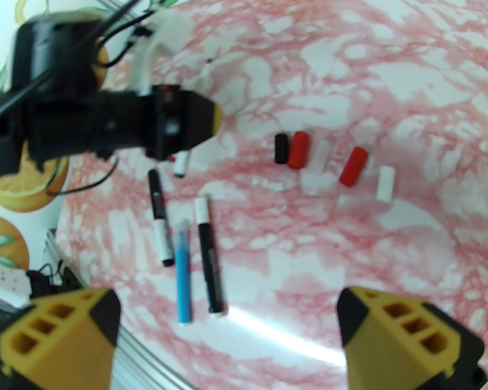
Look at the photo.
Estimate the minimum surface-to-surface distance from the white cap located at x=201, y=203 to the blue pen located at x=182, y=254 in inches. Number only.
1.0
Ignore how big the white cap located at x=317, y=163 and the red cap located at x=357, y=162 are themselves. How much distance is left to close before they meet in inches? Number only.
0.9
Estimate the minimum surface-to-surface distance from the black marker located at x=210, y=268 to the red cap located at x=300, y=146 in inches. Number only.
4.1
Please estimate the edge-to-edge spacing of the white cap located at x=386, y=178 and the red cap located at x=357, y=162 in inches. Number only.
0.7
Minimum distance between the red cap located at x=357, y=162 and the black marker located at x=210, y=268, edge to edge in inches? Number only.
5.9
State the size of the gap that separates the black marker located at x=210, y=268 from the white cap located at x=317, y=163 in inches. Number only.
4.8
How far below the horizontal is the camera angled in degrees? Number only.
59
